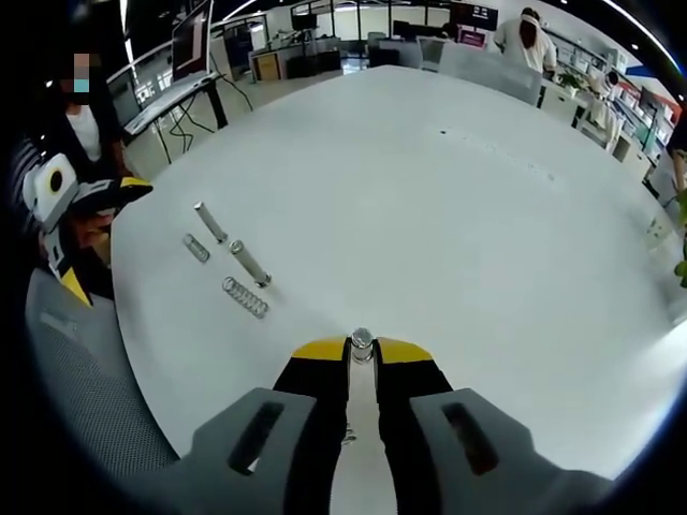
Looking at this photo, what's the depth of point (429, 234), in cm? About 23.0cm.
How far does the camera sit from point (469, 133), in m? About 0.396m.
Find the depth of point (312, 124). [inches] About 17.0in.
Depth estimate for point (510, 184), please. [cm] About 28.4cm.
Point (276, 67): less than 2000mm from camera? Nope.
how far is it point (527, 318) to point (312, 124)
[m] About 0.493m.
